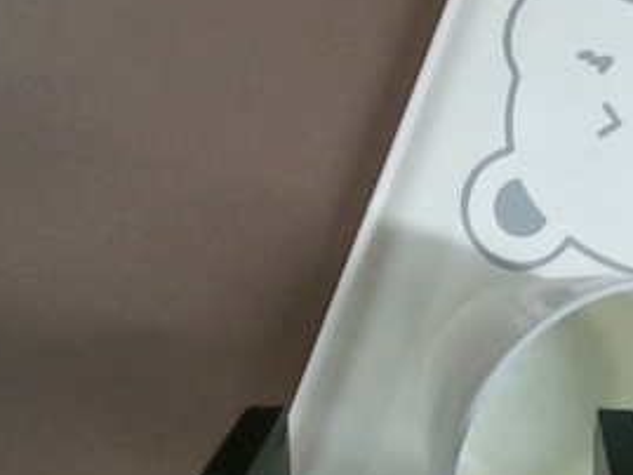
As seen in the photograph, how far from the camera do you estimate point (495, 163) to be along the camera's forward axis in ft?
0.756

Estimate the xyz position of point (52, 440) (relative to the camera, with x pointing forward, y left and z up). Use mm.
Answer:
(233, 59, -46)

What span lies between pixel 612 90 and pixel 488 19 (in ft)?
0.127

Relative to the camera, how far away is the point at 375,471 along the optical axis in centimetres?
23.1

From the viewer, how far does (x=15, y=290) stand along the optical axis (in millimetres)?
230

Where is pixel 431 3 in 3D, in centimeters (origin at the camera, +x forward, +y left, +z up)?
(23.1, -3.0, 6.1)

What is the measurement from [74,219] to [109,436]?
2.03 inches

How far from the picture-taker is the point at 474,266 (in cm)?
23.1

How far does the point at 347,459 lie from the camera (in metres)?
0.231

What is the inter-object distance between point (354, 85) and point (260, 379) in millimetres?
76

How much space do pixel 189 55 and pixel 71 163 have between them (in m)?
0.037

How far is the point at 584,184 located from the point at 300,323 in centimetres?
8.1

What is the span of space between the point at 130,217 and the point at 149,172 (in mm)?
11

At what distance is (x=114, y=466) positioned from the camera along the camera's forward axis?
0.234 meters

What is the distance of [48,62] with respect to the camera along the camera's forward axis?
0.745ft

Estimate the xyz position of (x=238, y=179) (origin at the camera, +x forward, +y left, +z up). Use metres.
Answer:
(0.231, 0.018, 0.015)

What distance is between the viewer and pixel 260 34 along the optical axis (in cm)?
22.9

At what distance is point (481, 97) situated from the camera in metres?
0.229
